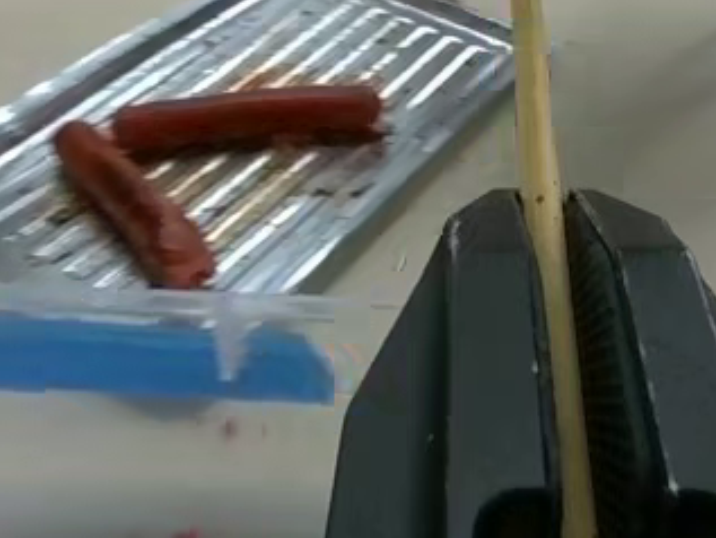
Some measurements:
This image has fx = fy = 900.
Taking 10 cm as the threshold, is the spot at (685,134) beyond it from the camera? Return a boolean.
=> true
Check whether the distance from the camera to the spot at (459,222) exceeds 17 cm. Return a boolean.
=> false
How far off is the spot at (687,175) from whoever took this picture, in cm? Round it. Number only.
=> 30
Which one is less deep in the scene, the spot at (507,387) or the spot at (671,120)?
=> spot at (507,387)
